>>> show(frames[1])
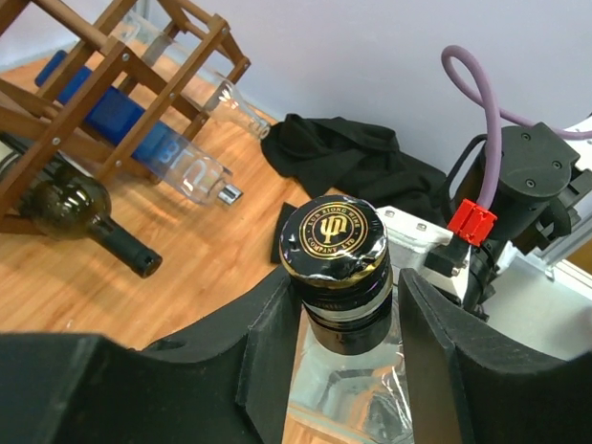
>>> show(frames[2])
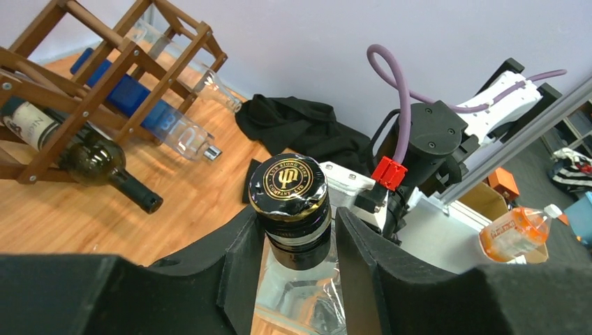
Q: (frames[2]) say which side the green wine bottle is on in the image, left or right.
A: Left.
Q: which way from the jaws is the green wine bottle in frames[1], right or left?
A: Left.
